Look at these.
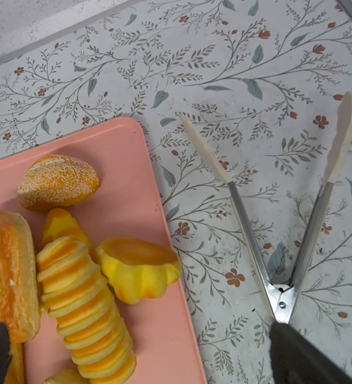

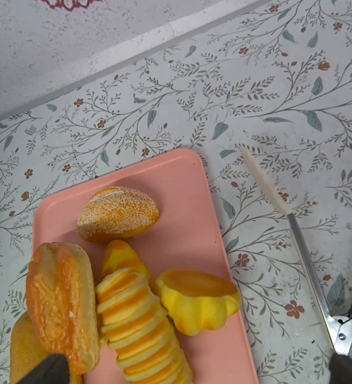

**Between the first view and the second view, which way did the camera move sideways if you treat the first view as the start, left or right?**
Left.

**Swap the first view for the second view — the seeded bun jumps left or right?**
Right.

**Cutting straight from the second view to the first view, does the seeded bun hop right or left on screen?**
Left.

